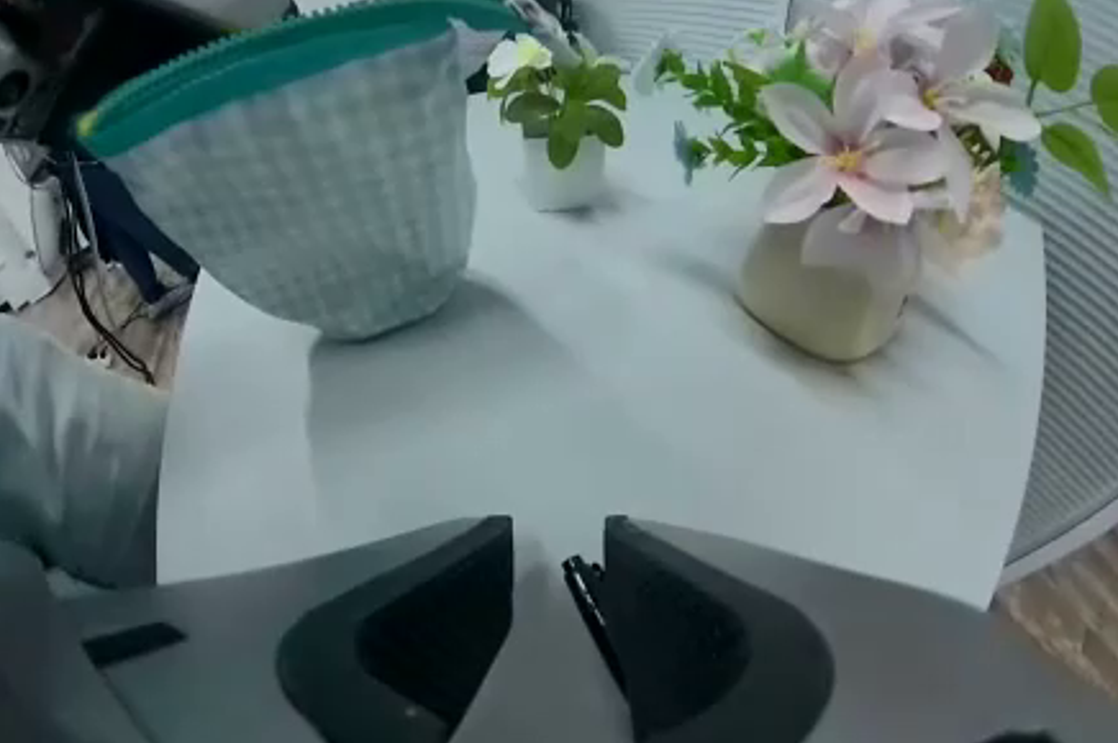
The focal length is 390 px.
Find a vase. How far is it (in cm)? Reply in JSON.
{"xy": [552, 188], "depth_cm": 31.2}
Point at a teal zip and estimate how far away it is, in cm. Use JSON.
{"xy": [260, 60], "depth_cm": 7.9}
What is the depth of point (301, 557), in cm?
12.6
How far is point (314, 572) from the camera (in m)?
0.065
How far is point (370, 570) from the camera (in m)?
0.070
